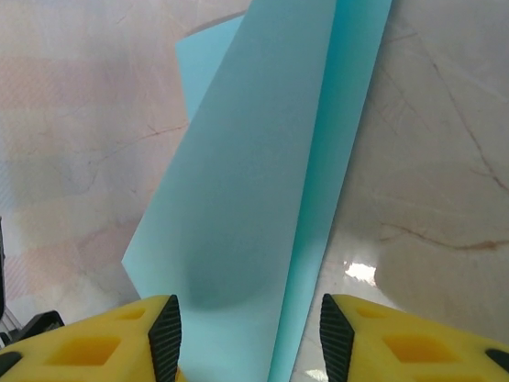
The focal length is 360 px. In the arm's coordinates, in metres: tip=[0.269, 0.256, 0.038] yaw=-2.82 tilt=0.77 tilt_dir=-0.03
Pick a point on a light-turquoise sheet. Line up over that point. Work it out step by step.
Light-turquoise sheet: at (243, 205)
Where the gripper would land: (285, 290)
Gap right in the image ≈ -0.006 m
Gap up in the image ≈ 0.026 m
Image right, in the arm's axes = (cos(yaw), sin(yaw)) = (cos(-2.82), sin(-2.82)) = (-0.949, -0.316)
Image up, in the arm's axes = (-sin(yaw), cos(yaw)) = (0.316, -0.949)
Move = gap right × image right + gap up × image up = -0.006 × (-0.949, -0.316) + 0.026 × (0.316, -0.949) = (0.014, -0.023) m
Target = tip + move = (0.269, 0.256) + (0.014, -0.023) = (0.283, 0.233) m
Length of the move = √(0.014² + (-0.023)²) = 0.027 m
Lined up already (within 0.02 m)? 0.027 ≥ 0.02, so no
